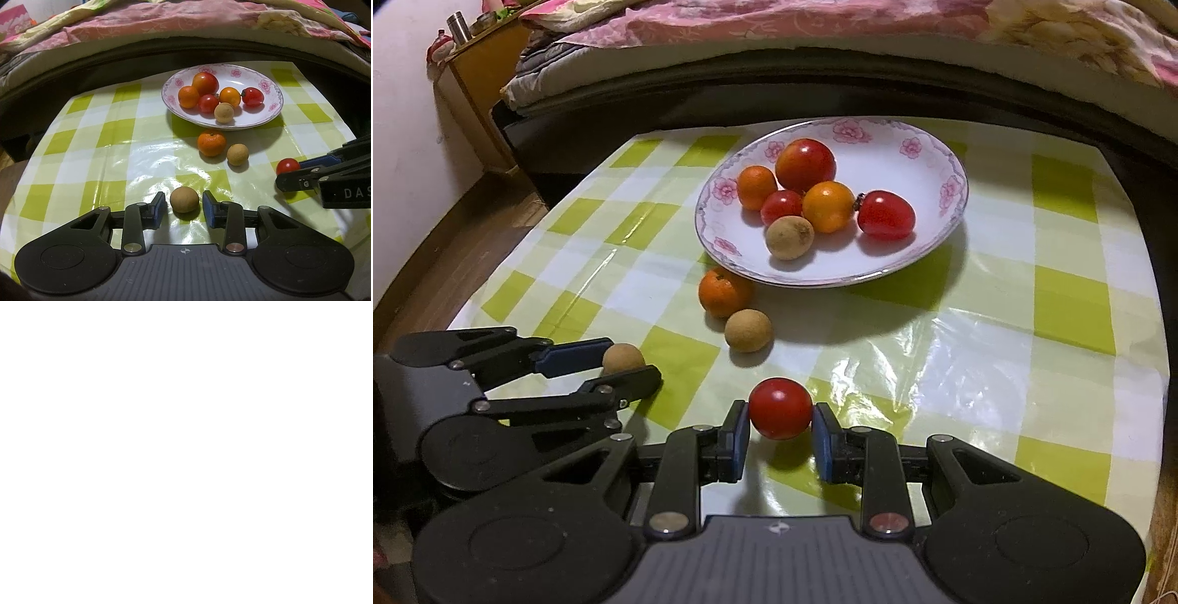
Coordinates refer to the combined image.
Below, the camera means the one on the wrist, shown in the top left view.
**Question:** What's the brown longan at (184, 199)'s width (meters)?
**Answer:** 0.026 meters.

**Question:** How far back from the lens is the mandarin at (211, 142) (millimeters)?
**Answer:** 187 millimeters.

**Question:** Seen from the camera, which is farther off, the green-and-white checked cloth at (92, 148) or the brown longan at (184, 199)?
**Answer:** The green-and-white checked cloth.

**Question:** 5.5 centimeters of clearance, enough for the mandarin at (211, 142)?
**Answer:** Yep.

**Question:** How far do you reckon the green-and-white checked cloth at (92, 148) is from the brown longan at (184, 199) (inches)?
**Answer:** 6.2 inches.

